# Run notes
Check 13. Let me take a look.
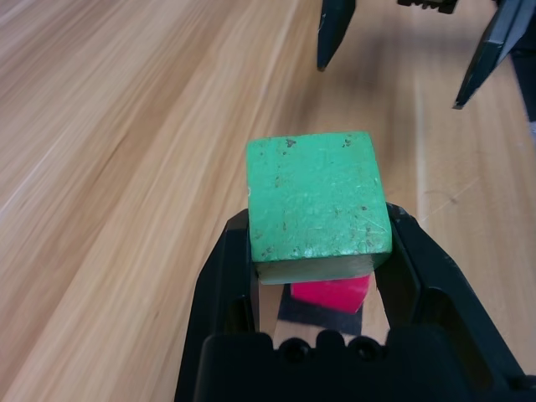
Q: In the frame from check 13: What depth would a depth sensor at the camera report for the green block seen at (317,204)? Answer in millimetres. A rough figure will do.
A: 95
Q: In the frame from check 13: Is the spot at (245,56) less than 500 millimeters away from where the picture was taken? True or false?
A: true
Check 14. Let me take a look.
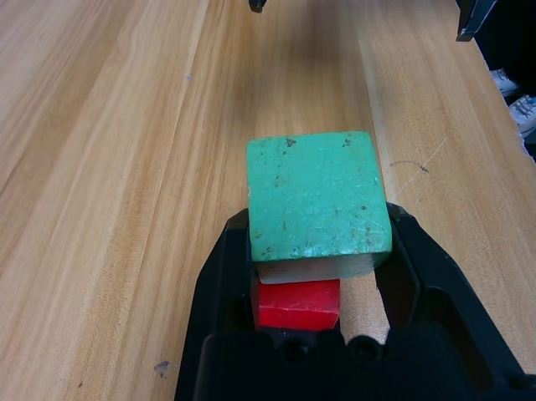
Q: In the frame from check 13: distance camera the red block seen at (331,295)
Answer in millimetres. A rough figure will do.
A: 181
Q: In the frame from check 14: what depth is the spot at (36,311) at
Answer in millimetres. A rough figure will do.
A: 172
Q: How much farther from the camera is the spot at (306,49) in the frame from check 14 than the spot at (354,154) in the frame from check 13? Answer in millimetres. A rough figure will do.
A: 167
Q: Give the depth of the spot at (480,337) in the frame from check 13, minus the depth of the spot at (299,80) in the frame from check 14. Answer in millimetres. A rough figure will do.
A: -183
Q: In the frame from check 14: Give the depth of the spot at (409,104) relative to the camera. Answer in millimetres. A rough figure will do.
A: 229
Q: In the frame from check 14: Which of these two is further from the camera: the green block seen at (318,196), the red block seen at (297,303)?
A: red block
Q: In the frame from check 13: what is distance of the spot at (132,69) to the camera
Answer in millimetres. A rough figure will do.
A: 345
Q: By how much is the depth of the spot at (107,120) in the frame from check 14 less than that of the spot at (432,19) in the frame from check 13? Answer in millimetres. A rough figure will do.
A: 121
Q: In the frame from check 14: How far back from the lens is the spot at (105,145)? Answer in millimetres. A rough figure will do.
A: 230
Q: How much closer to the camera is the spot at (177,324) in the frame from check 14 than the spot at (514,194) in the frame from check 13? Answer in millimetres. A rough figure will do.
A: 72
